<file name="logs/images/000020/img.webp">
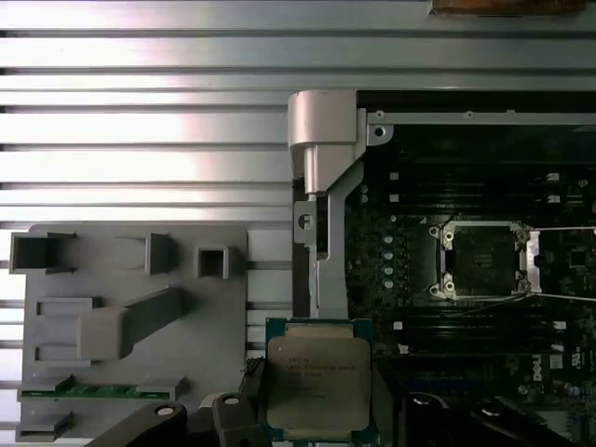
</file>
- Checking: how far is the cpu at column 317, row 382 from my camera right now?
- 15.1cm
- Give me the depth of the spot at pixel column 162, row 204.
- 37.2cm
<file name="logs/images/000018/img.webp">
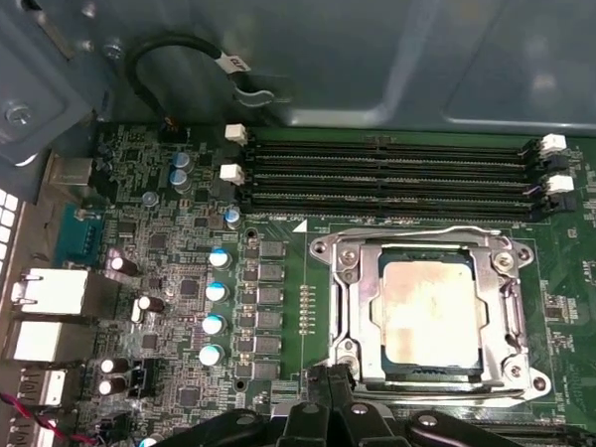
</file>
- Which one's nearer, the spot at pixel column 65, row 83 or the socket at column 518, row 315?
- the spot at pixel column 65, row 83
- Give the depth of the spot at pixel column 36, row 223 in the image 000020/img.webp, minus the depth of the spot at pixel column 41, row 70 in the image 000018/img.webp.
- 25.0cm
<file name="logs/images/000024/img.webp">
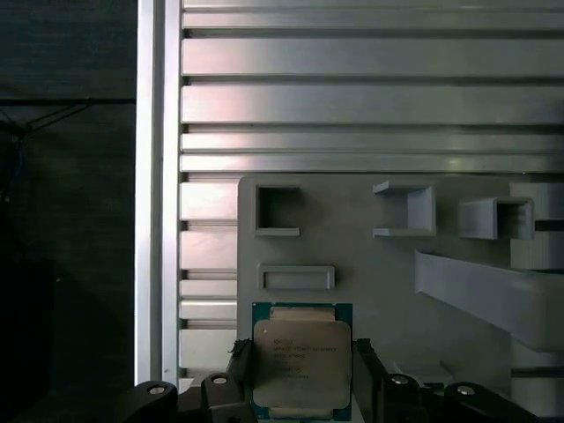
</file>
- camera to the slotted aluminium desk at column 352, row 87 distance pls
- 28.6cm
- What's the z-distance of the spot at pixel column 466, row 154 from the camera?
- 28.5cm
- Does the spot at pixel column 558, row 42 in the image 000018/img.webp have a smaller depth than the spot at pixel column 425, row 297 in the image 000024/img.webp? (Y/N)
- Y
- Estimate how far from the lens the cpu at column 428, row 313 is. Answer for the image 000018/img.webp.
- 16.5cm
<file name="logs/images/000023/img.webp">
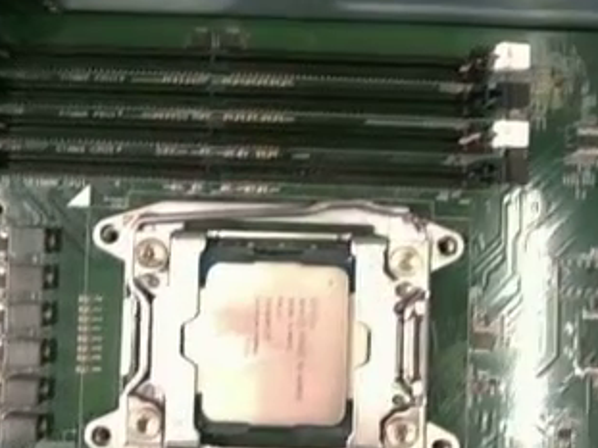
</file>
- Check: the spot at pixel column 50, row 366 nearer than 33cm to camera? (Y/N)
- Y
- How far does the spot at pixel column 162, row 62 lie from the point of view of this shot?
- 21.2cm
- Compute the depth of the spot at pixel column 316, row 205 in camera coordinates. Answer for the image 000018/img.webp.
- 18.6cm
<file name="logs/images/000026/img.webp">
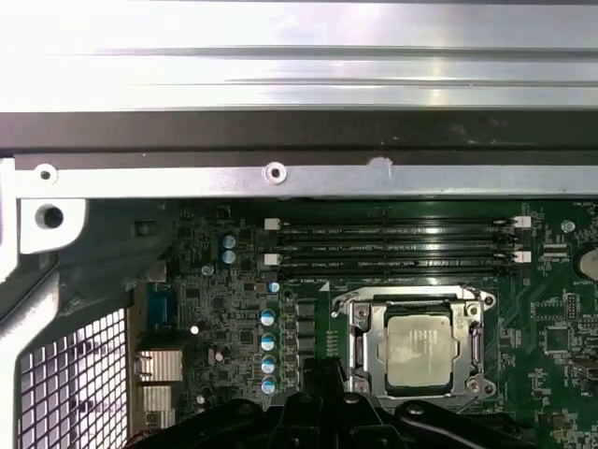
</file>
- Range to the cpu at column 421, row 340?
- 22.3cm
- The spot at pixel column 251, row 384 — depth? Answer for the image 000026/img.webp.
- 22.9cm
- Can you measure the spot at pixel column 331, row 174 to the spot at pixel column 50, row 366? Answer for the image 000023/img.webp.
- 9.5cm
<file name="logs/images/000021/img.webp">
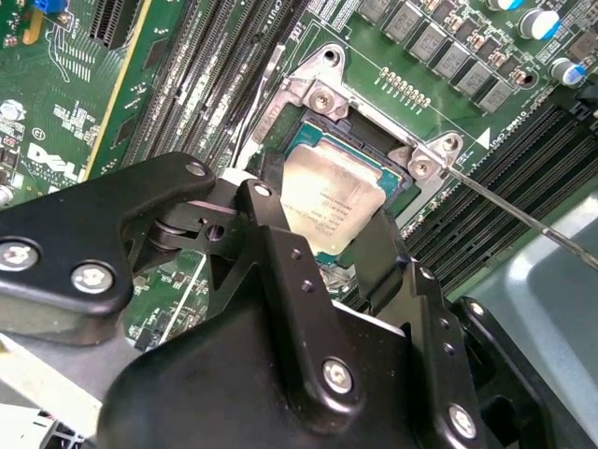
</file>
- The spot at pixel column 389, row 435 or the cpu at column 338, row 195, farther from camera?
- the cpu at column 338, row 195
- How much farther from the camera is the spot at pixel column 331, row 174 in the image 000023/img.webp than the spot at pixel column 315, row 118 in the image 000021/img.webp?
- 7.7cm
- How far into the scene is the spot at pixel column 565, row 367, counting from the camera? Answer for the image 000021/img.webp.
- 13.1cm
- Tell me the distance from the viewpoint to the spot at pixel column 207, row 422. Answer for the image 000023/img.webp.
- 20.6cm
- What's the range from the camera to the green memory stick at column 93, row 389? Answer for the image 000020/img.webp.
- 34.4cm
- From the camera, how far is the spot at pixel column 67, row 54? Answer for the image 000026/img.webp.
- 24.7cm
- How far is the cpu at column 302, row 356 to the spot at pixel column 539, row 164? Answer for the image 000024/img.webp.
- 26.4cm
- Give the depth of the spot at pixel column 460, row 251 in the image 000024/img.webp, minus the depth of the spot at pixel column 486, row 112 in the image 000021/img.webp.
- 14.2cm
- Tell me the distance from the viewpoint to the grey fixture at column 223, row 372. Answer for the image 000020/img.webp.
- 35.8cm
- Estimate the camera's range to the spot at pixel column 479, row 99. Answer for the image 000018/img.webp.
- 17.7cm
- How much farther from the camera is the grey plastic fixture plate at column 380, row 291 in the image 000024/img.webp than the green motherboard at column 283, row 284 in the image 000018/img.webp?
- 9.9cm
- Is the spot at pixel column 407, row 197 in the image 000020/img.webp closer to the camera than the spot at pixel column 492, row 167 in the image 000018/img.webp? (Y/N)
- N
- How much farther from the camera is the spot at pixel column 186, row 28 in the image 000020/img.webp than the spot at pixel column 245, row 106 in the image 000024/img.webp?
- 9.4cm
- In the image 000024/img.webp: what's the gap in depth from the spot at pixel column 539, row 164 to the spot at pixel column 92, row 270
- 82.9cm
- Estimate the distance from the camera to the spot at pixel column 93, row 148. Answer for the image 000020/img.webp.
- 37.5cm
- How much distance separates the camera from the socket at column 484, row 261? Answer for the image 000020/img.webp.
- 34.6cm
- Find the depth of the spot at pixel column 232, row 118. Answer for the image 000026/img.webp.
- 7.9cm
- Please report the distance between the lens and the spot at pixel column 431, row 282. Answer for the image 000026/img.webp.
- 23.0cm
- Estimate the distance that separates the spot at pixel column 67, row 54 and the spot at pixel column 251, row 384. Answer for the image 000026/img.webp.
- 24.9cm
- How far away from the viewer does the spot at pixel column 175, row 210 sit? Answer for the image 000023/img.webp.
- 21.1cm
